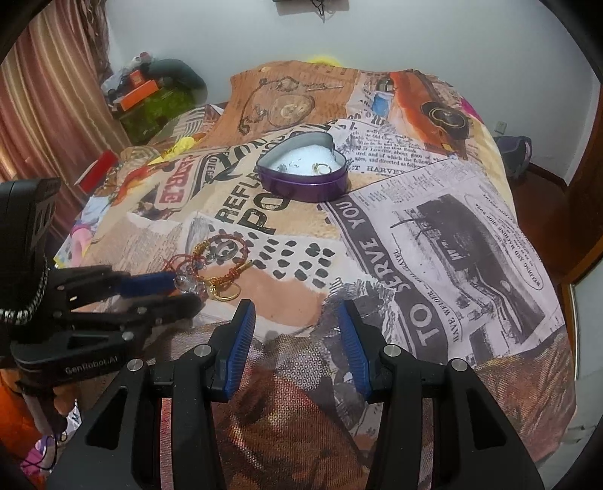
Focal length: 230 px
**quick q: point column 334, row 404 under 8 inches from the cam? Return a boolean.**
true

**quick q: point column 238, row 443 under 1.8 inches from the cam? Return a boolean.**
false

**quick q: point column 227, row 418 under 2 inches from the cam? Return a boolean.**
false

